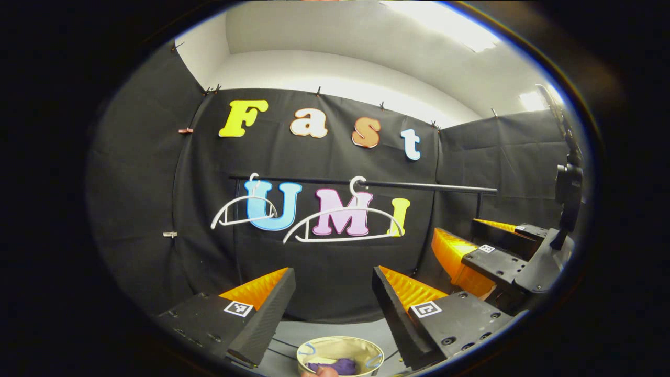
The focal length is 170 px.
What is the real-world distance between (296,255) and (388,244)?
1.909 ft

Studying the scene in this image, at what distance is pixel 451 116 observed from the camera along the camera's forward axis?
1.470m

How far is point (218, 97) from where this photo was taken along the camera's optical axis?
78.0cm

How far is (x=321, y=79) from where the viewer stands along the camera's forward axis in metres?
1.222

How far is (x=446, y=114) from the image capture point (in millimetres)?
1451

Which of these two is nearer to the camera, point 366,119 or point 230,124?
point 230,124

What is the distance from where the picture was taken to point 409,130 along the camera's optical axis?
3.505 feet

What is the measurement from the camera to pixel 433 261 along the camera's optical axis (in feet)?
3.331

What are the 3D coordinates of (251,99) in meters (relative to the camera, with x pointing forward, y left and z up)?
(0.850, 0.555, 0.686)

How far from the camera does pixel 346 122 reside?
1.008m

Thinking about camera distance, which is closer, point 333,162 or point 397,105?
point 333,162

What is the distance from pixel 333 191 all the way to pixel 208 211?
2.495ft

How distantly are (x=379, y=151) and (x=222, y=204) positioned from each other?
3.368 feet

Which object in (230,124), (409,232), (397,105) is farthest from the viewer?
(397,105)

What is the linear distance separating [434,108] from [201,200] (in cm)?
230.8

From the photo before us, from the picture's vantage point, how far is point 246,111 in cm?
85.6

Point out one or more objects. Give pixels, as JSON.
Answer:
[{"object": "hamper", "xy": [360, 346]}, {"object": "white ceiling", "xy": [340, 36]}, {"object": "black cloth wall", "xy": [142, 199]}, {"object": "black rail", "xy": [418, 187]}, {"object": "floor", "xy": [285, 347]}, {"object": "clothes", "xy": [335, 366]}]

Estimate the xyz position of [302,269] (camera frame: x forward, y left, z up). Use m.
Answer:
(0.876, 0.196, -0.528)
